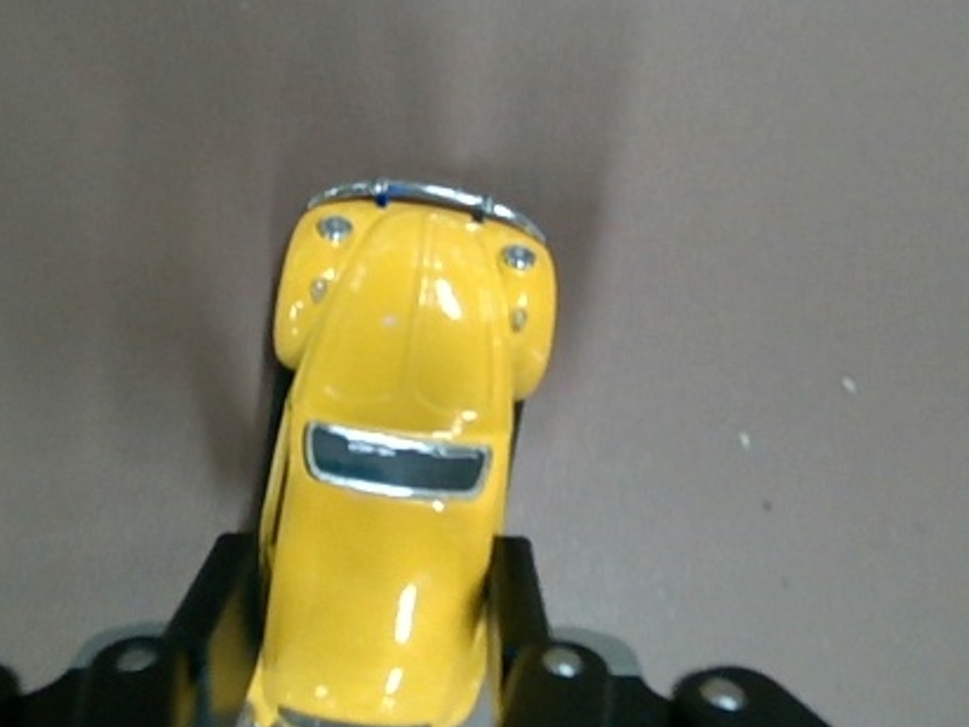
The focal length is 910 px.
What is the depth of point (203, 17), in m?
0.151
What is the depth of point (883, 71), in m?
0.159
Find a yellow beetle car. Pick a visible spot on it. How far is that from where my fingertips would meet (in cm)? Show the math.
Where the fingertips would meet: pixel (378, 586), depth ≈ 16.4 cm
Yellow beetle car: pixel (419, 288), depth ≈ 14.1 cm
Forward = object depth - fingertip depth = 14.1 - 16.4 = -2.3 cm
Right of the fingertips ≈ 0.8 cm
Down from the fingertips ≈ -5.5 cm
Distance = sqrt(forward^2 + right^2 + down^2) = sqrt((-2.3)^2 + 0.8^2 + (-5.5)^2) = 6.0 cm
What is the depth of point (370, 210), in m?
0.148
